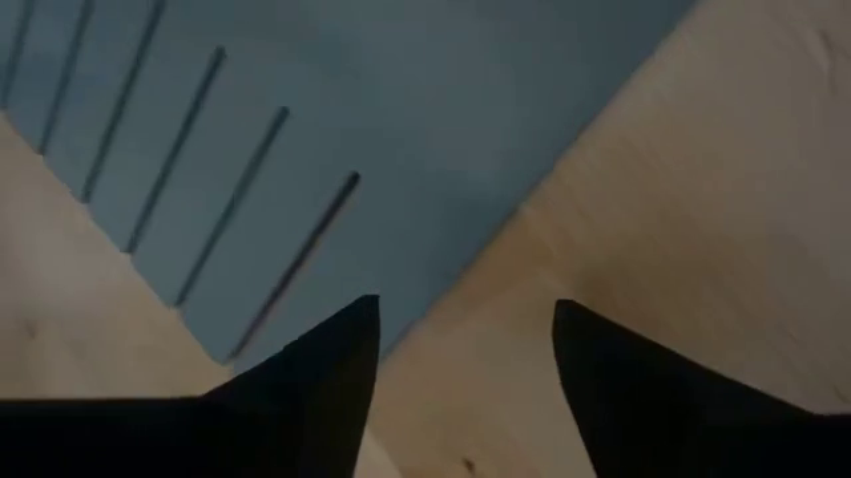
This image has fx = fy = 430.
Q: Before grasping the grey slotted board at (442, 92), what lateral and vertical alignment move is needed? In cm, please. Return JSON. Use signs: + is right and up.
A: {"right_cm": -0.7, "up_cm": 5.2}
Q: Ignoring left-right and up-down, how far ahead of the fingers along the gripper's pointing direction is the grey slotted board at (442, 92)? In cm, please. Return JSON.
A: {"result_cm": 3.4}
